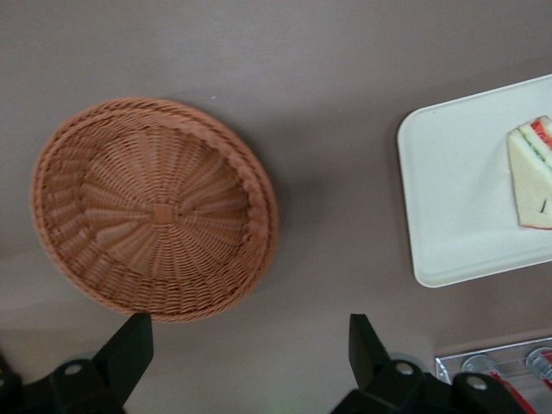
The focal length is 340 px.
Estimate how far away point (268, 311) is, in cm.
52.2
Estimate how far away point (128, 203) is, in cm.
43.6
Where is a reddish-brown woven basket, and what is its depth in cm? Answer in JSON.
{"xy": [156, 211], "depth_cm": 43.9}
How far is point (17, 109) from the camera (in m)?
0.404
